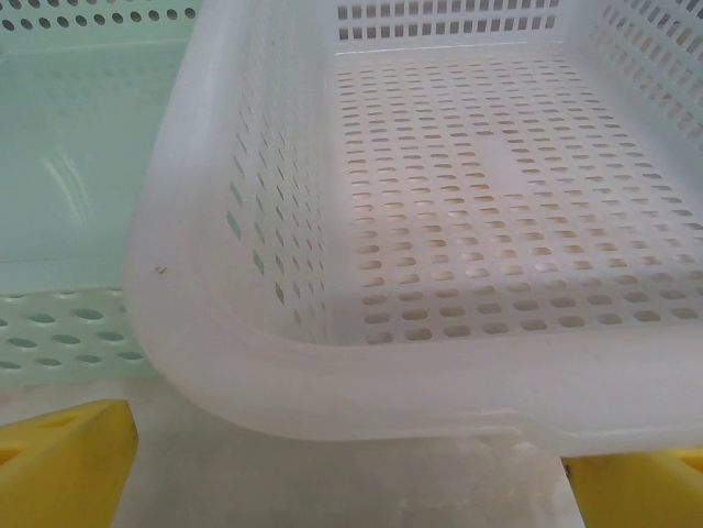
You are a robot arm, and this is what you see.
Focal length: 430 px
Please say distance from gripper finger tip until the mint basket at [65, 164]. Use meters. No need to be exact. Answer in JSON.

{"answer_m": 0.26}

